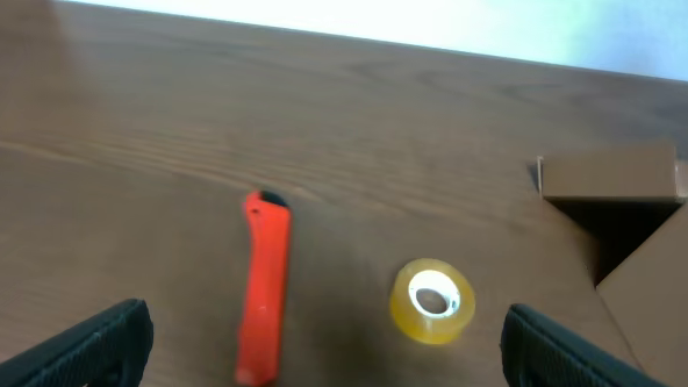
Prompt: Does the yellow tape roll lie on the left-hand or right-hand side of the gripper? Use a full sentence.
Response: With respect to the fingers, the yellow tape roll is located on the right.

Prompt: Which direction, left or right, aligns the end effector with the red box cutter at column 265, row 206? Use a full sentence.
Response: In the photo, the red box cutter is found to the left of the gripper.

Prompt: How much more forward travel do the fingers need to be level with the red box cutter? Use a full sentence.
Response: The along-axis distance from the fingertips to the red box cutter works out to 0.194 m.

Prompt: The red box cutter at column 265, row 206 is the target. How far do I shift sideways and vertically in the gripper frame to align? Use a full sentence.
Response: The in-plane displacement from the gripper axis to the red box cutter at column 265, row 206 amounts to 0.046 m to the left and 0.073 m down.

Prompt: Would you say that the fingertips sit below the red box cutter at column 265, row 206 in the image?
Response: Yes.

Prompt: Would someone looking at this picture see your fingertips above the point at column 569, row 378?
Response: Yes.

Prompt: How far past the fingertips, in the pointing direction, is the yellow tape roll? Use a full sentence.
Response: The yellow tape roll lies ahead of the gripper tips, along the gripper axis, by 0.143 m.

